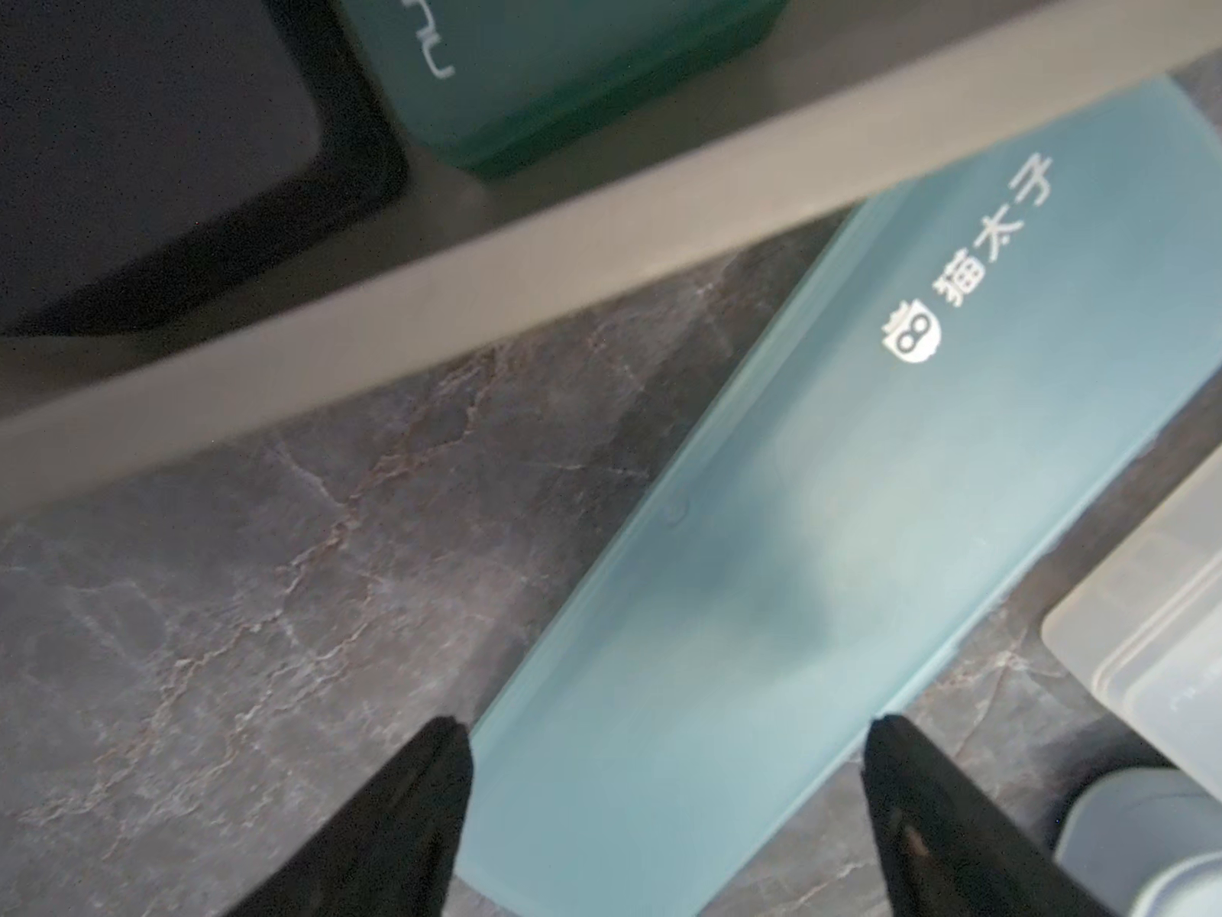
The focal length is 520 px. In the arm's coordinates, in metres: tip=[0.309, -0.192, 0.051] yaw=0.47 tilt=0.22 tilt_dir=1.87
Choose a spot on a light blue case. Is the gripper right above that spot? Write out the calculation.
Light blue case: at (913, 434)
Spot straight below the gripper: (653, 675)
Error right in the picture ≈ 0.052 m
Error up in the picture ≈ 0.050 m
Picture right, in the arm's axes = (cos(yaw), sin(yaw)) = (cos(0.47), sin(0.47)) = (0.892, 0.453)
Picture up, in the arm's axes = (-sin(yaw), cos(yaw)) = (-0.453, 0.892)
Move = error right × picture right + error up × picture up = 0.052 × (0.892, 0.453) + 0.050 × (-0.453, 0.892) = (0.024, 0.068) m
Target = tip + move = (0.309, -0.192) + (0.024, 0.068) = (0.333, -0.124) m
Distance to move = √(0.024² + 0.068²) = 0.072 m
Lined up (within 0.02 m)? 0.072 ≥ 0.02, so no
